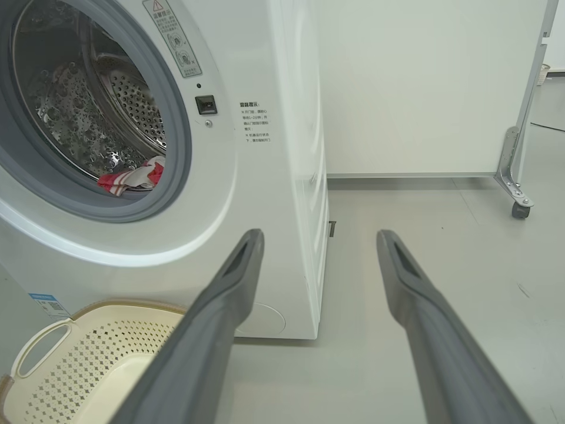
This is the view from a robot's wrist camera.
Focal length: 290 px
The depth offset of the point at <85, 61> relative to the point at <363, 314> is 10.7 centimeters.
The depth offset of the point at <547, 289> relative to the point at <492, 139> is -29.0 centimeters.
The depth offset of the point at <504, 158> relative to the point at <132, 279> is 36.2 centimeters.
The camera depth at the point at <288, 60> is 34.5 centimeters.
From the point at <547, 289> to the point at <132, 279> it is 87.6 centimeters.
